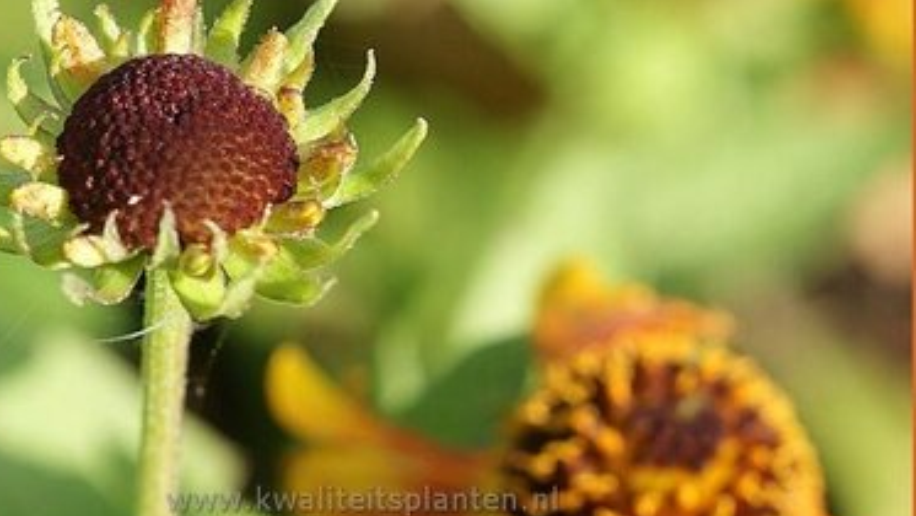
closer to camera (the green sepal located at (45, 28) vs the textured flower disc located at (659, 492)) ... the green sepal
lens-to-curled petal located at (379, 470) distance ... 18.9 cm
